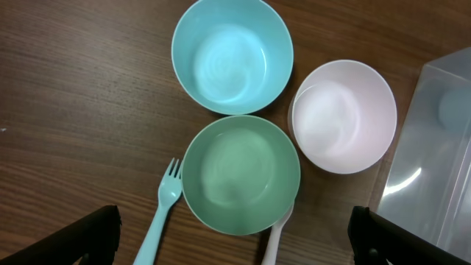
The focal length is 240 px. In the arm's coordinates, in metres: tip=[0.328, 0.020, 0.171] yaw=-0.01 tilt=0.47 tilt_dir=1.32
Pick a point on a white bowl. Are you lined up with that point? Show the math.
White bowl: pixel (342, 116)
Going straight down, the gripper lands at: (215, 161)
Error right in the picture ≈ 0.156 m
Error up in the picture ≈ 0.056 m
Picture right, in the arm's axes = (cos(yaw), sin(yaw)) = (cos(-0.01), sin(-0.01)) = (1.000, -0.010)
Picture up, in the arm's axes = (-sin(yaw), cos(yaw)) = (0.010, 1.000)
Move = error right × picture right + error up × picture up = 0.156 × (1.000, -0.010) + 0.056 × (0.010, 1.000) = (0.157, 0.054) m
New position = tip + move = (0.328, 0.020) + (0.157, 0.054) = (0.485, 0.074) m
Distance to move = √(0.157² + 0.054²) = 0.166 m
Lined up (within 0.02 m)? 0.166 ≥ 0.02, so no
